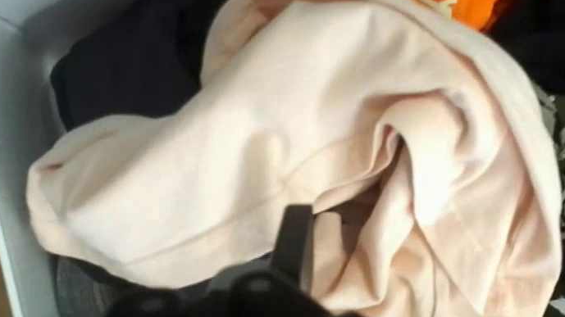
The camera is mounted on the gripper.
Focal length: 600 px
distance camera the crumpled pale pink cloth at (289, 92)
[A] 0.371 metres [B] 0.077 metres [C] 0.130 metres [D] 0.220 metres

[D]

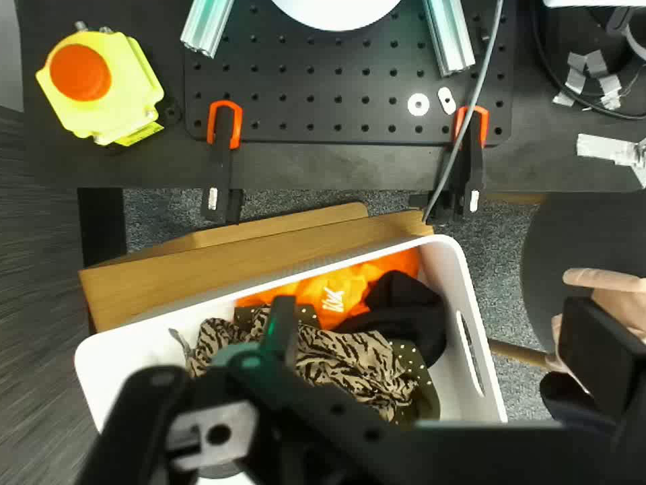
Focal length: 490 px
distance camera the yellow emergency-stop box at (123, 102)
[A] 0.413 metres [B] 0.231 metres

[A]

